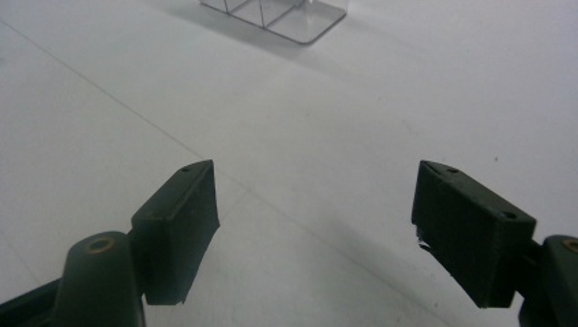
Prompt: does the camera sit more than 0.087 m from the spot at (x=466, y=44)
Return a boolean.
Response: True

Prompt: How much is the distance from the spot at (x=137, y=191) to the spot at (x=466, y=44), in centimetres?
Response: 24

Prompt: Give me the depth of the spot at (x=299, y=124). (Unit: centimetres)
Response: 18

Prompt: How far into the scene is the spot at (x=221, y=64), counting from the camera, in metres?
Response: 0.22

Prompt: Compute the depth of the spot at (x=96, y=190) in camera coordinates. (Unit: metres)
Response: 0.16

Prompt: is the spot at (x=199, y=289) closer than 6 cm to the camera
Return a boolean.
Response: False

